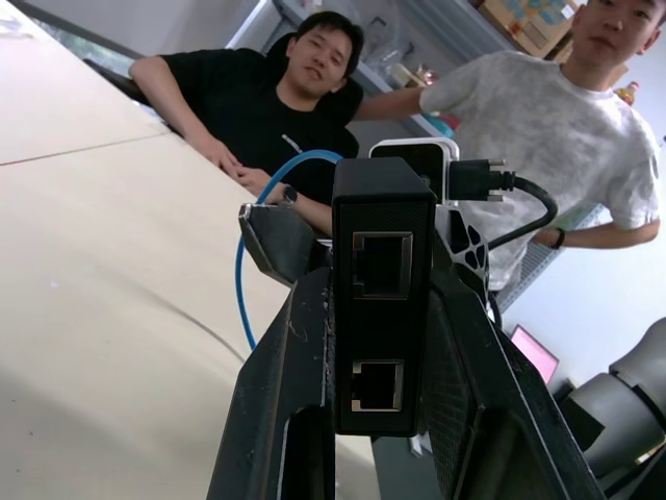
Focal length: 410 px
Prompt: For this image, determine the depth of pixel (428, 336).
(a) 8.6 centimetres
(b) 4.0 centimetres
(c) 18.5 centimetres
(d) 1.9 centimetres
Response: a

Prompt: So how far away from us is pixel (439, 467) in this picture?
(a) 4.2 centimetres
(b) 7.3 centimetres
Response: b

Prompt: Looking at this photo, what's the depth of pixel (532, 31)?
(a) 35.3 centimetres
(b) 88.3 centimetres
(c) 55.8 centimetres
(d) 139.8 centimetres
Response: d

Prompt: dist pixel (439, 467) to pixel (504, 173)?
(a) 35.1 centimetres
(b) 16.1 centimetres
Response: b

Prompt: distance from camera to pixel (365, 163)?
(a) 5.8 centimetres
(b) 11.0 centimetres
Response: b

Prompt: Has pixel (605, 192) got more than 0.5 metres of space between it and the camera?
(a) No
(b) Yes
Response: b

